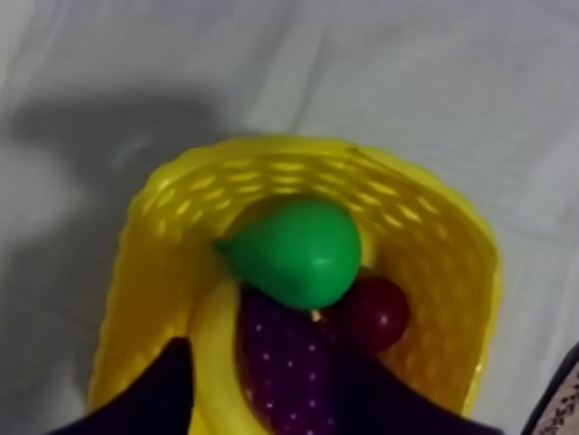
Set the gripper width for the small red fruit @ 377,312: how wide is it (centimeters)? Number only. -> 4.7
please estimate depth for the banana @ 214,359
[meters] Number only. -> 0.286
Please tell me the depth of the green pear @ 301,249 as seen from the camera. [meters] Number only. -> 0.263
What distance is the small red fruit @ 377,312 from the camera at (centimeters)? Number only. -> 27.3
